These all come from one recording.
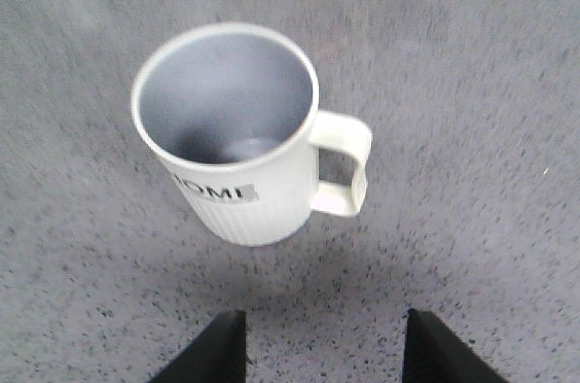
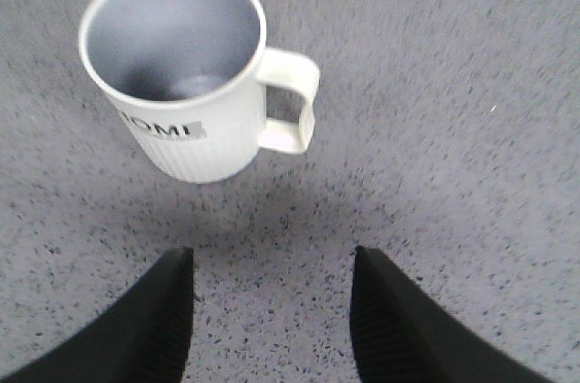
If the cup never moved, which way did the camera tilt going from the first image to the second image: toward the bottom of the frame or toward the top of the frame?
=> Toward the bottom of the frame.
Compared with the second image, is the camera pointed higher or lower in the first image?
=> Higher.
